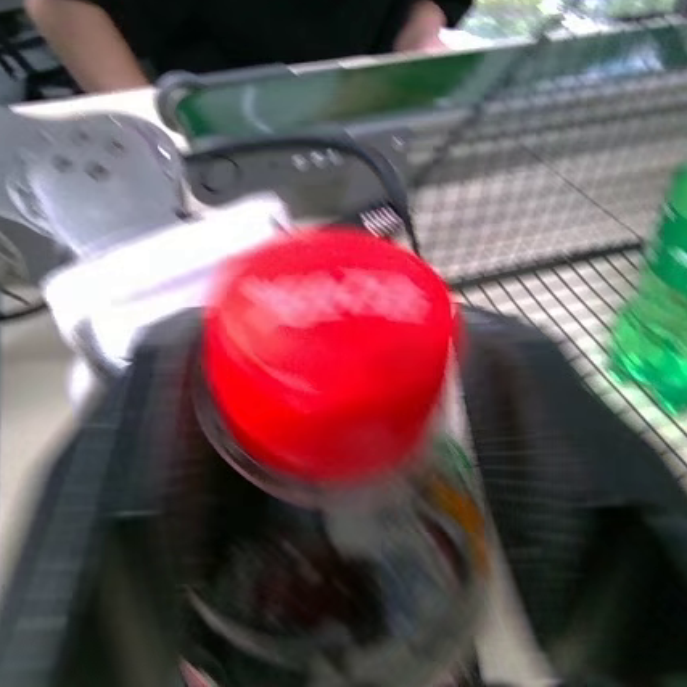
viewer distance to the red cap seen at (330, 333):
6.9 centimeters
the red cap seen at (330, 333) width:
2.7 centimeters
